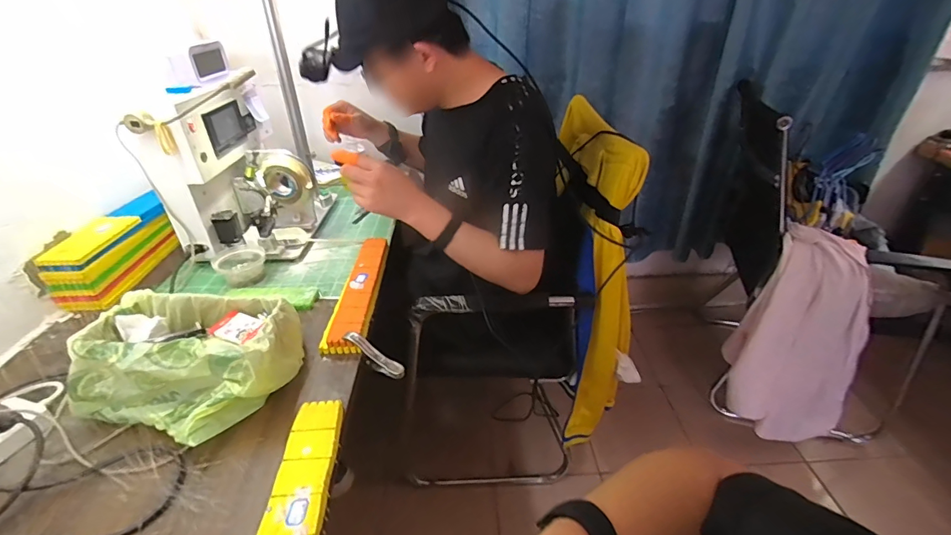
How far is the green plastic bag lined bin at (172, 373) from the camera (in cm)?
62.1
